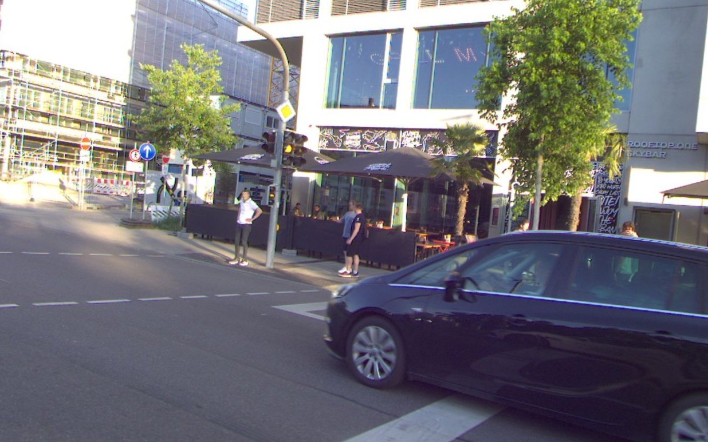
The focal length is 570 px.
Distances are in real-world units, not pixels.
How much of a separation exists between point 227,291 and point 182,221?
13.4m

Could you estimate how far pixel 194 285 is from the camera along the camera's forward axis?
10.4m

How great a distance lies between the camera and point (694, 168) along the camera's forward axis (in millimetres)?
15813

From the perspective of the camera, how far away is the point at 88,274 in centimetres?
1040

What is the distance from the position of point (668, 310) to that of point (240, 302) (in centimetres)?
674

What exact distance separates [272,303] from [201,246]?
887 cm

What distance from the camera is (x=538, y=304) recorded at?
4350mm

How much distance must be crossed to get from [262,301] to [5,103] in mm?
47187

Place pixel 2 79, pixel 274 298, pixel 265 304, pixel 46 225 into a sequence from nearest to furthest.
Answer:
pixel 265 304 → pixel 274 298 → pixel 46 225 → pixel 2 79

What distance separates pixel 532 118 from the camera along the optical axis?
11.0 metres

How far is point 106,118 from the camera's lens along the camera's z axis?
6338cm

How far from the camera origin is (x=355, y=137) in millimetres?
22880

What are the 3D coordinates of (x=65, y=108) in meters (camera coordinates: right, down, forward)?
(-29.05, -11.01, 59.82)

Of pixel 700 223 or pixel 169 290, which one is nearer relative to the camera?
pixel 169 290

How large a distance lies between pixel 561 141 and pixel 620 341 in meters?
6.38

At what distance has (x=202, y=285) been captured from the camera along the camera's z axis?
35.2 feet

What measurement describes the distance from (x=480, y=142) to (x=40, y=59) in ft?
147

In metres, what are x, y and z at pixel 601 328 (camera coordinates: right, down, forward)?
(1.85, 0.77, 4.08)

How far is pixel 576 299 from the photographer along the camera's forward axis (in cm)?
459

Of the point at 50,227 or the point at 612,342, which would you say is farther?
the point at 50,227

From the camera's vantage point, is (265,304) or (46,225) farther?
(46,225)

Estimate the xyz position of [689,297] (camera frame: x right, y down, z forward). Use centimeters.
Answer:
(250, 55, 403)

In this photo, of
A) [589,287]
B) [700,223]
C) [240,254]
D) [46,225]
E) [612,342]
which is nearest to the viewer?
[612,342]
